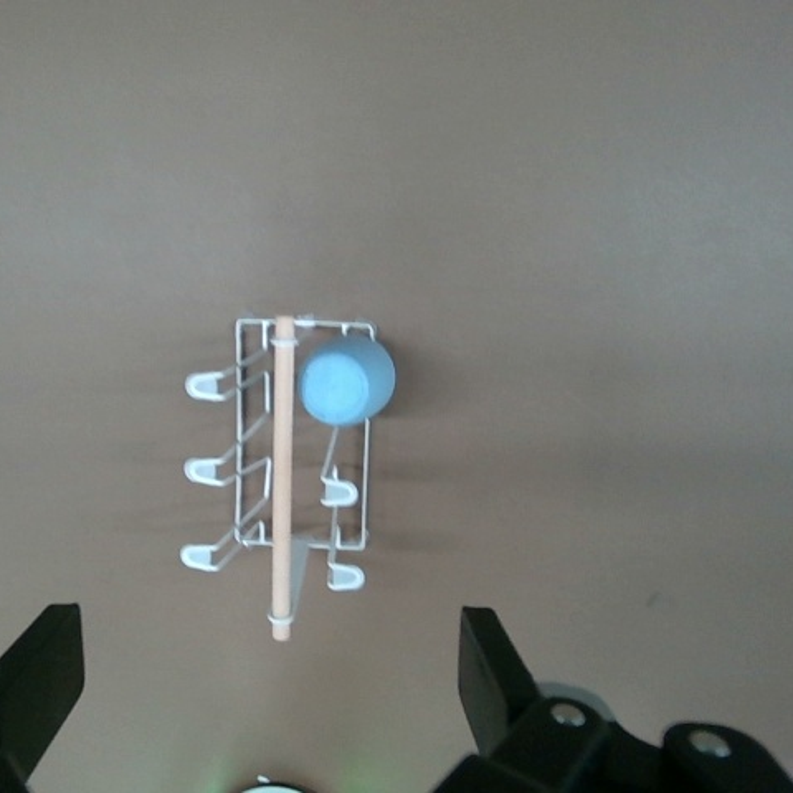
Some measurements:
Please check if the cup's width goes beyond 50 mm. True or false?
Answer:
True.
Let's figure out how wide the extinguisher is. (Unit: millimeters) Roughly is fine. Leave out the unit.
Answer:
No extinguisher in this image.
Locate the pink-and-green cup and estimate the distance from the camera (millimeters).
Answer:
Pink-and-green cup not found.
